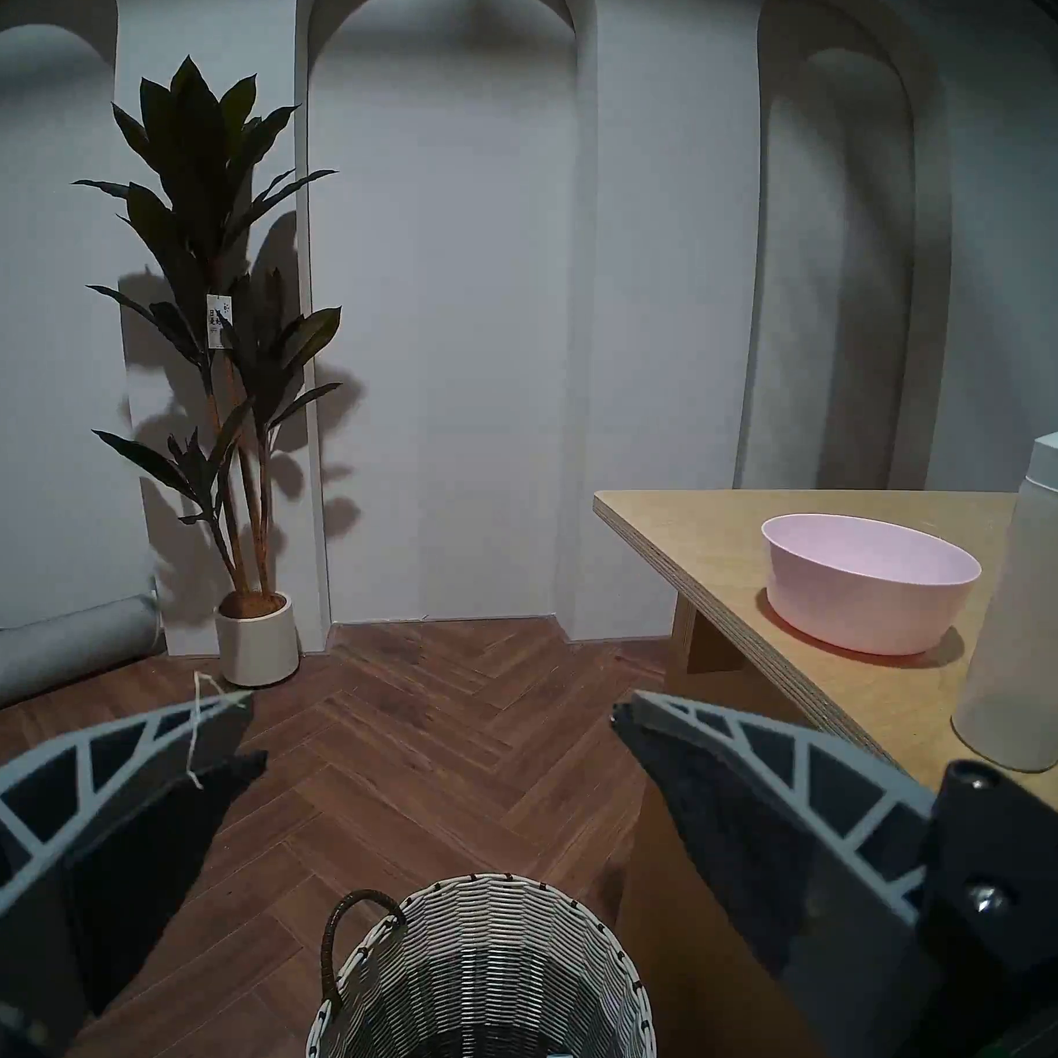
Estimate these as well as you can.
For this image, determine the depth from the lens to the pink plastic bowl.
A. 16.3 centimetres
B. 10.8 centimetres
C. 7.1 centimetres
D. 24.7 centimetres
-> D.
